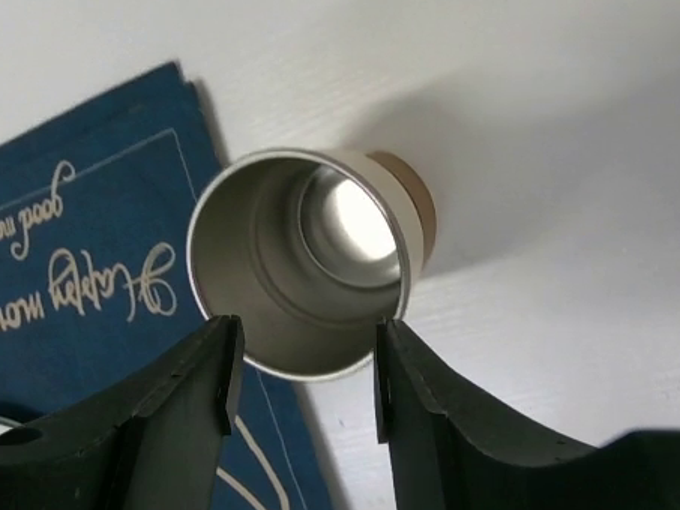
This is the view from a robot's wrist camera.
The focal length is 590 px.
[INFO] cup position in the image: <308, 260>
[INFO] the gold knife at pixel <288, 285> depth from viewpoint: No gold knife in this image.
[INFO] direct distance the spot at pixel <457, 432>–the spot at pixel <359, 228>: 0.193 m.
